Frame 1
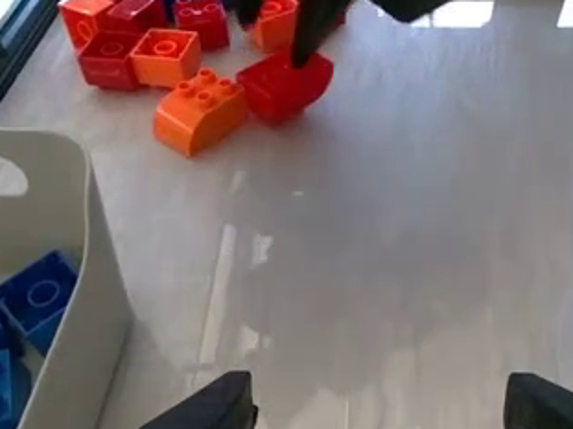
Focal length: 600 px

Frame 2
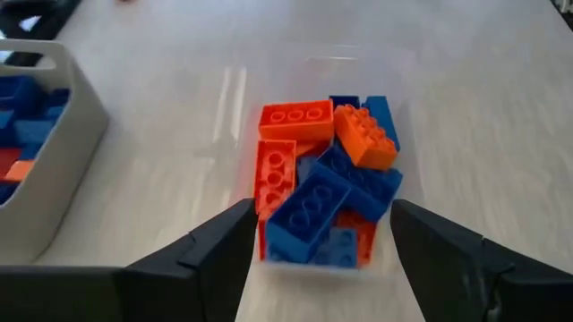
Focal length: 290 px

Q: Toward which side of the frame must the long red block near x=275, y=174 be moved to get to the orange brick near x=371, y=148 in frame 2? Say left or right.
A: right
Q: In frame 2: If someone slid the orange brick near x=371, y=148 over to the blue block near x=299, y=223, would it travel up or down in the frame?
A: down
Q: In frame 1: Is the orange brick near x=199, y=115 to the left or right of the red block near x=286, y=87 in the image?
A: left
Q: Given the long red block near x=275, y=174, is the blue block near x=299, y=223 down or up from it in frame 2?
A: down
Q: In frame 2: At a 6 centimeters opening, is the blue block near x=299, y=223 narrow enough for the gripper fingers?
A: yes
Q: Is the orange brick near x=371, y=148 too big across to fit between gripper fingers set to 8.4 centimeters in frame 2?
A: no
